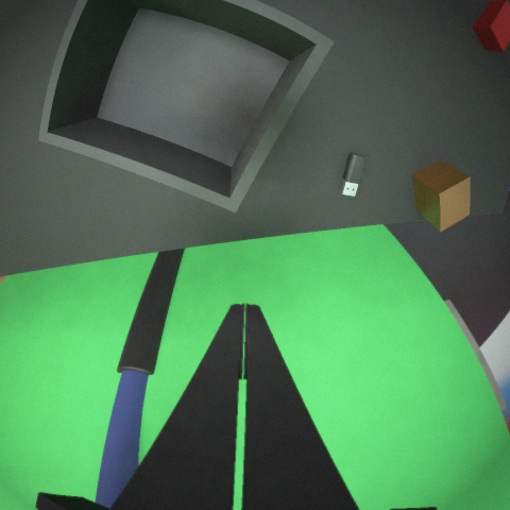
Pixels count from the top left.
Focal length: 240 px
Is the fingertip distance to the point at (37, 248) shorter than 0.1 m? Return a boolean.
False
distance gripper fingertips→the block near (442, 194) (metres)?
I estimate 0.180 m.
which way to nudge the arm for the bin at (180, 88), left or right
Left for the bin.
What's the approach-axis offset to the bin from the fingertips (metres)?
It's 0.111 m.
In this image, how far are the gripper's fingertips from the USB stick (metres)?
0.141 m, roughly.
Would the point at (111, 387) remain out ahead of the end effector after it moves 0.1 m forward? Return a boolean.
False
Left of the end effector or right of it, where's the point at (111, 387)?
Left for the point at (111, 387).
